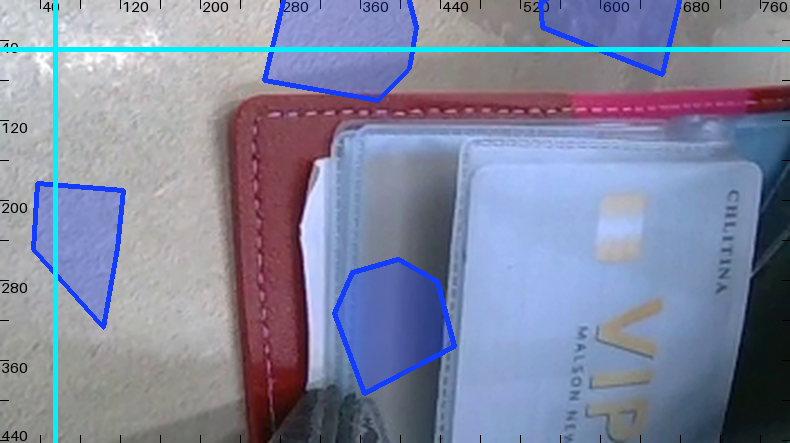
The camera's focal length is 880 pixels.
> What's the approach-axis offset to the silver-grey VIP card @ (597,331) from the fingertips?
The forward distance from the fingertips along the tool axis to the silver-grey VIP card @ (597,331) is 0.010 meters.
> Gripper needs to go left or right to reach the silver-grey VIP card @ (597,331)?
With respect to the fingers, the silver-grey VIP card @ (597,331) is located on the right.
